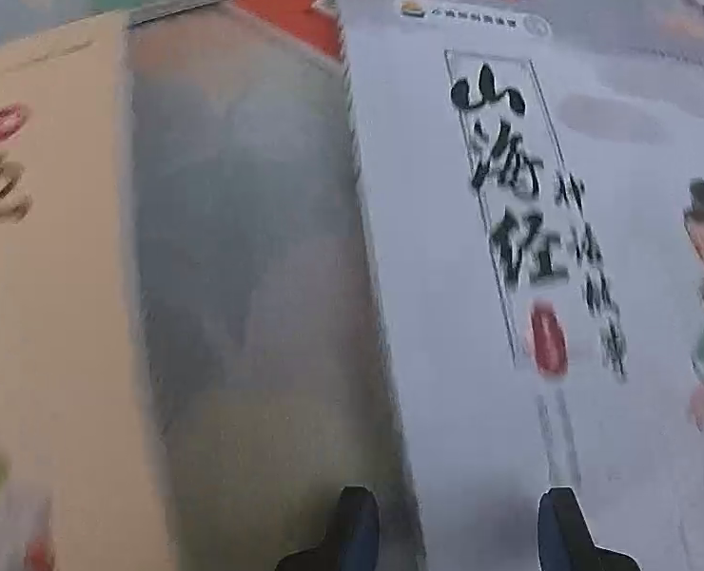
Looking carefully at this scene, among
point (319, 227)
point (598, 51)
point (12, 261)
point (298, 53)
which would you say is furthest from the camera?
point (598, 51)

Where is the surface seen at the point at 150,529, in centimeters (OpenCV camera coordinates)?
(-3.9, 4.4, 9.8)

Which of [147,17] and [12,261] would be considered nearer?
[12,261]

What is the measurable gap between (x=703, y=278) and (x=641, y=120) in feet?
0.196

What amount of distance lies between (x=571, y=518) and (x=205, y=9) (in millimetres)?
177

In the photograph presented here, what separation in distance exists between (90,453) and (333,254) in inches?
2.84

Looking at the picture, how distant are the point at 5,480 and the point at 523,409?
4.57 inches

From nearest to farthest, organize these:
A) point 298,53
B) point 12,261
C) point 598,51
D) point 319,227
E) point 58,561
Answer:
point 58,561, point 12,261, point 319,227, point 298,53, point 598,51

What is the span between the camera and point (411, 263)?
0.141m

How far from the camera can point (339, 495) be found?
0.119 m

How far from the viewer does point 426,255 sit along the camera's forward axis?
5.62 inches

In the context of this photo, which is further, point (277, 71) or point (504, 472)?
point (277, 71)

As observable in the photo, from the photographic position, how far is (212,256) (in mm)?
138

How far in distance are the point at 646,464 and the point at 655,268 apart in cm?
5.7

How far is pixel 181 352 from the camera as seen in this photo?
12.8 centimetres

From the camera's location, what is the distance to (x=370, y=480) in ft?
0.397

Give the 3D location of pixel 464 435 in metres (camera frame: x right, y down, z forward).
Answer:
(0.025, 0.034, 0.126)

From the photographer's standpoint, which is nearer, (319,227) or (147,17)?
(319,227)

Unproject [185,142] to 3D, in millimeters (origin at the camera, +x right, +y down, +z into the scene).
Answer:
(-45, -39, 150)

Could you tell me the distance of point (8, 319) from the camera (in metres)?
0.110

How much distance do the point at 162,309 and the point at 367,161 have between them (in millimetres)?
64

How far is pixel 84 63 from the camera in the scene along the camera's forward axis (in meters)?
0.137

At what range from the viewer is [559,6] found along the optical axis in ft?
0.641
